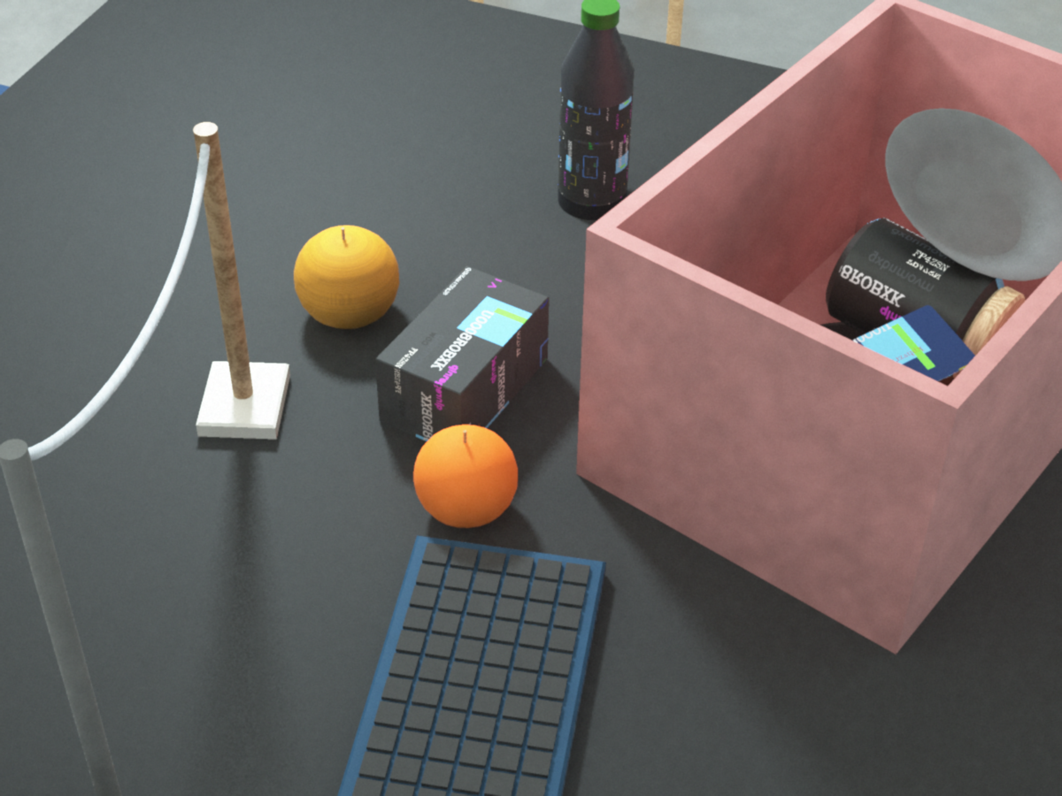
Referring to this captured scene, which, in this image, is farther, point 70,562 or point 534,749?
point 70,562

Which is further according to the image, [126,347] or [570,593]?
[126,347]

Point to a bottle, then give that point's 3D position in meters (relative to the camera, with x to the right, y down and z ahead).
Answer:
(595, 115), at (0.051, -0.226, 1.369)

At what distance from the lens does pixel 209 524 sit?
1.19 metres

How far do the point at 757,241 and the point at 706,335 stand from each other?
0.23 m

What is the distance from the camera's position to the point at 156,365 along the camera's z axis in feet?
4.28

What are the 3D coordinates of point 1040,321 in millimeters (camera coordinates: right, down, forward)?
(305, -46, 1024)

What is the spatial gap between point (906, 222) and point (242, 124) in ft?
1.95

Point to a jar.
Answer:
[911, 281]

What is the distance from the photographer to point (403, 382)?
1.22 metres

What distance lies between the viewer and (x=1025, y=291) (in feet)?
4.42

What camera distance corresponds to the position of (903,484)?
101.8 cm

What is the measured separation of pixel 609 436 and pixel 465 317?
0.15 meters

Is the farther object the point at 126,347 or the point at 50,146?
the point at 50,146

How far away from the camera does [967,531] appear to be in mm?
1120

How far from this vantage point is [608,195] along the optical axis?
1.43m

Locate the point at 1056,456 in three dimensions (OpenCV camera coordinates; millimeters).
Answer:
(382, 43, 1242)

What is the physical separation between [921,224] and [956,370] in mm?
111

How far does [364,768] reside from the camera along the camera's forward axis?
3.347ft
